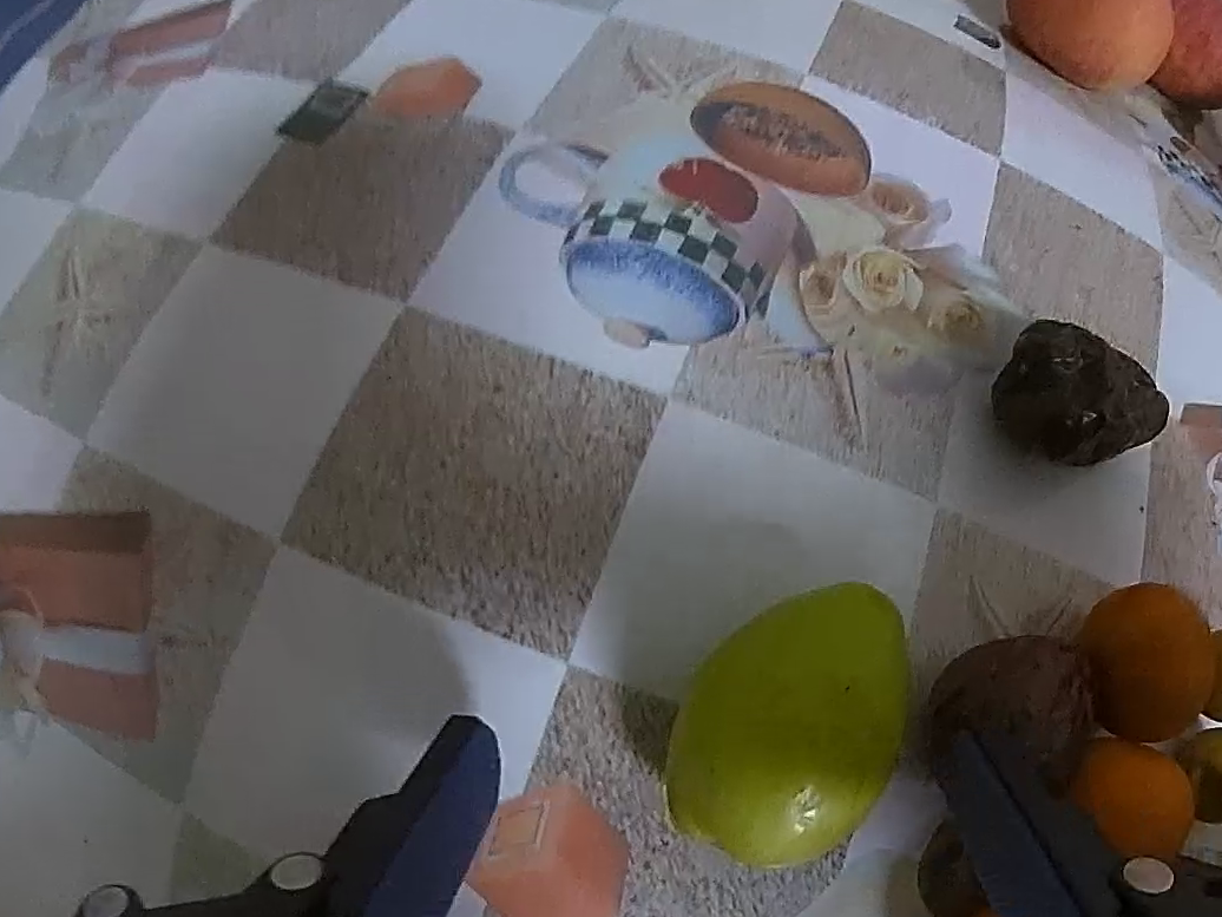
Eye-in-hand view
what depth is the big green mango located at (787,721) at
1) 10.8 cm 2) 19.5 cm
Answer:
1)
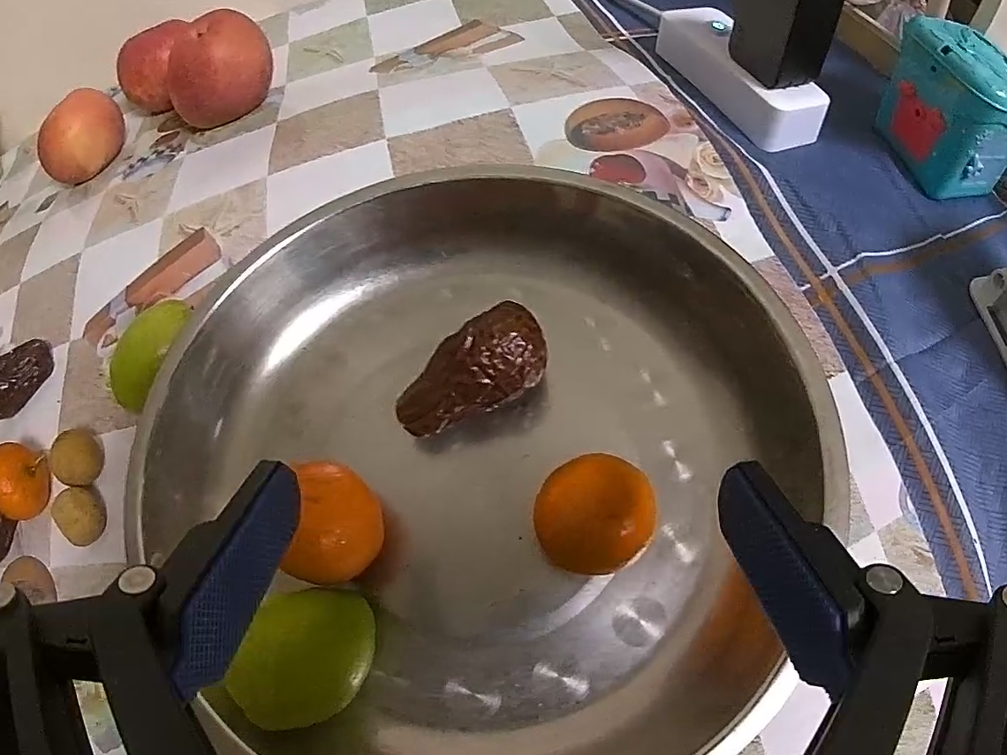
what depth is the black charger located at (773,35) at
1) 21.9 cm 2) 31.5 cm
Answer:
1)
